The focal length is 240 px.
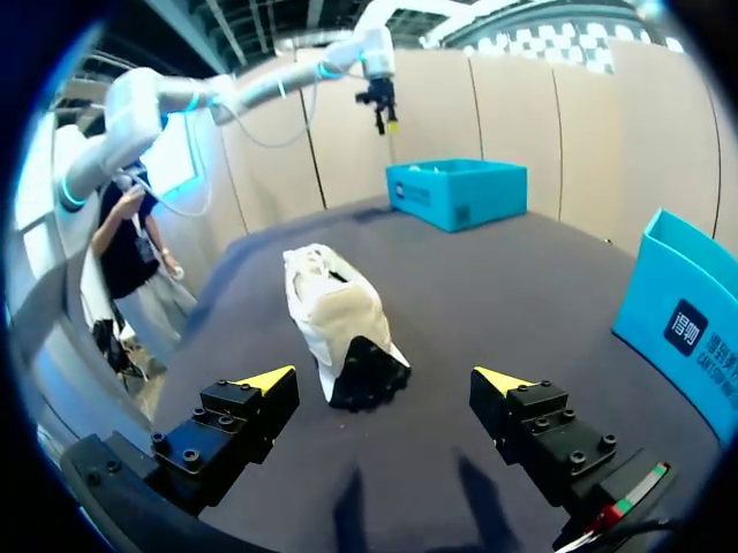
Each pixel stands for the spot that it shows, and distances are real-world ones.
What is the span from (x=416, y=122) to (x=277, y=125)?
1.11 meters

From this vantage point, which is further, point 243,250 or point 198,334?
point 243,250

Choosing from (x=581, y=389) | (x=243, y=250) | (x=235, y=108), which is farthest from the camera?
(x=243, y=250)

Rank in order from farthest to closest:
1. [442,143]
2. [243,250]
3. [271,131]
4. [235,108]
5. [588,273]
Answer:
[442,143] → [271,131] → [243,250] → [235,108] → [588,273]

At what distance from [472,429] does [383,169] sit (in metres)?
2.00

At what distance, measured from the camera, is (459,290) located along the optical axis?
35.8 centimetres

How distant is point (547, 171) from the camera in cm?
172.0

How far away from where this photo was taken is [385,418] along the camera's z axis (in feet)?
0.67

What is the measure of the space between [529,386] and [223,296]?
57.8 cm

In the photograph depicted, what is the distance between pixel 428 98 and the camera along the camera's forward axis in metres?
1.56

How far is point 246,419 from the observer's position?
6.3 centimetres

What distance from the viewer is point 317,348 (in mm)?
199

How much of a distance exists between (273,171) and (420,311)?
5.631 ft

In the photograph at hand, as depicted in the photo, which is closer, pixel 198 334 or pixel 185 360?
pixel 185 360

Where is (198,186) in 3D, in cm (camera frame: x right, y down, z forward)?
(-151.9, -79.6, 143.0)

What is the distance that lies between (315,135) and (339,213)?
1.00 m

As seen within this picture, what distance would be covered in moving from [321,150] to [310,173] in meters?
0.18

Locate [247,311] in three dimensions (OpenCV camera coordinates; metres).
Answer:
(-0.258, 0.053, 0.401)

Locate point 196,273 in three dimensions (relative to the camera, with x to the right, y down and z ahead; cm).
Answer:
(-166.5, -8.7, 167.2)

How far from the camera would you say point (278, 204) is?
166.0 centimetres

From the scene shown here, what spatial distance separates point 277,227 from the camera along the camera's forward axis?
89.1 cm

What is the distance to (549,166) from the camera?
168.5cm

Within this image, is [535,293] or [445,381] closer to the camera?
[445,381]
